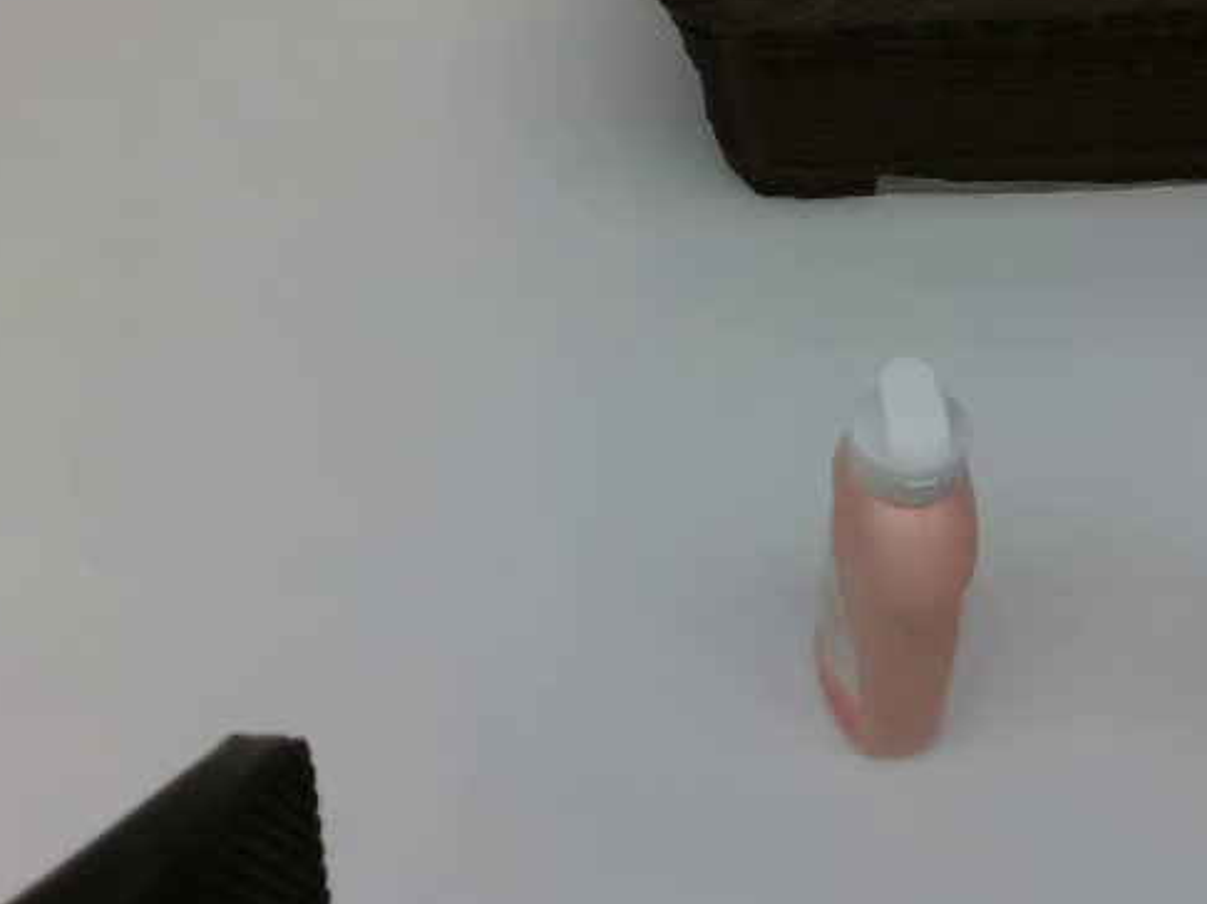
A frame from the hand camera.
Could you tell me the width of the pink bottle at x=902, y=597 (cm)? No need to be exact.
Around 4 cm, I'd say.
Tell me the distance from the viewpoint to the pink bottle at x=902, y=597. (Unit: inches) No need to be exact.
It's 14 in away.
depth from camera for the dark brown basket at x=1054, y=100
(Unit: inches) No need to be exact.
Approximately 20 in.
